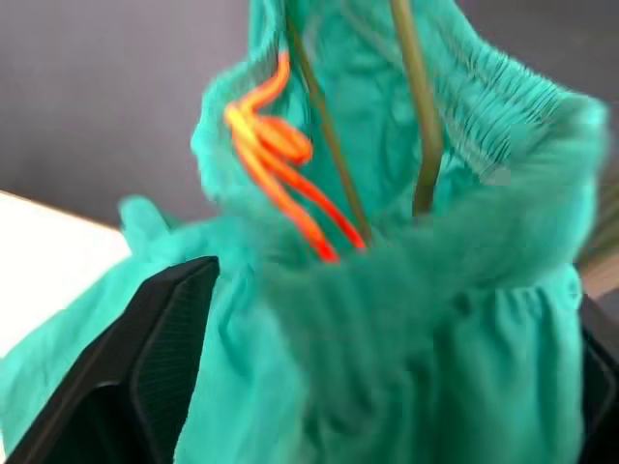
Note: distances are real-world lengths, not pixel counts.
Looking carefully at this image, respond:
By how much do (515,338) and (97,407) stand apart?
7.0 cm

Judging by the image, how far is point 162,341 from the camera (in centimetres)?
6.9

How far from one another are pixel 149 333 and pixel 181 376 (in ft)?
0.052

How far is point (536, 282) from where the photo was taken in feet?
0.222

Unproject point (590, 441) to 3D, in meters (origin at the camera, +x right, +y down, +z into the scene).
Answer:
(0.045, 0.034, 0.060)

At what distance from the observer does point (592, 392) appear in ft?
0.202

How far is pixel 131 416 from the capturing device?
6.1 centimetres

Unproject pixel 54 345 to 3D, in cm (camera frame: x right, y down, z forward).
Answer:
(-12.8, 5.8, 19.0)

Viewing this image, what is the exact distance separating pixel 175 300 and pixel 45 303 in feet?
0.751

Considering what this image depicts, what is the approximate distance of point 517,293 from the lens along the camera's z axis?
0.219ft

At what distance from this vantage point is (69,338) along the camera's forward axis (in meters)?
0.189

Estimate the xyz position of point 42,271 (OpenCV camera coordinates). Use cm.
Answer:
(-18.4, 2.8, 26.1)

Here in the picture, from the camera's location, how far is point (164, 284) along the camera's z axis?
79 millimetres

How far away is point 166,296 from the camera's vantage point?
0.246 ft

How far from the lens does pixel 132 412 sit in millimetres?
61
